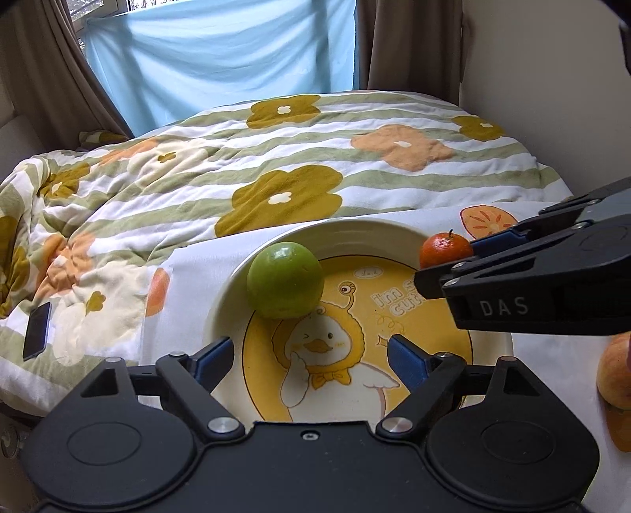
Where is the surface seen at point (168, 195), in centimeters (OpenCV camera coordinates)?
(-36.3, -20.3, 67.5)

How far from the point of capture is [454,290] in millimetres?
97

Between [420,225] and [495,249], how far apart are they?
127 millimetres

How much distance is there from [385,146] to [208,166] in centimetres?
49.2

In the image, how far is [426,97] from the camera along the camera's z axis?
1.048m

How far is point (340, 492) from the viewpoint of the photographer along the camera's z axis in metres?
0.043

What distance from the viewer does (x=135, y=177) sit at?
0.733 m

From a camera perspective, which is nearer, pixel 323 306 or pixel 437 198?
pixel 323 306

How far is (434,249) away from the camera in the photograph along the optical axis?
163mm

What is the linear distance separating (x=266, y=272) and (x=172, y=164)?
2.481 feet

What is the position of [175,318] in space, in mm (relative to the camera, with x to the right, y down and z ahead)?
(-108, 35, 218)

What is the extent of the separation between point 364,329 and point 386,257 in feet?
0.215

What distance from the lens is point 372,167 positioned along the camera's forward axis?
0.659 metres

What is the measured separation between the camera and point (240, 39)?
0.992 metres

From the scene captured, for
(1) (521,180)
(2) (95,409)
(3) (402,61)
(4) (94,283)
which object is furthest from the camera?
(3) (402,61)

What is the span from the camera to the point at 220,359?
0.127m

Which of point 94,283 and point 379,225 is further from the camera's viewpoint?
point 94,283

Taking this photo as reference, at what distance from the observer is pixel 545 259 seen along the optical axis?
0.066 meters

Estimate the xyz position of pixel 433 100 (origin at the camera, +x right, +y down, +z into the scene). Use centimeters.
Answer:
(52.0, -73.3, 100.8)

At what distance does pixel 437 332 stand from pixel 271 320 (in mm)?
119

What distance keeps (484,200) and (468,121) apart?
0.520 m

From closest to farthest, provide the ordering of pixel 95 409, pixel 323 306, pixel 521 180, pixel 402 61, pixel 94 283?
pixel 95 409, pixel 323 306, pixel 94 283, pixel 521 180, pixel 402 61

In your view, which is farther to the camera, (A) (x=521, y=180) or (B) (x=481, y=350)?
(A) (x=521, y=180)
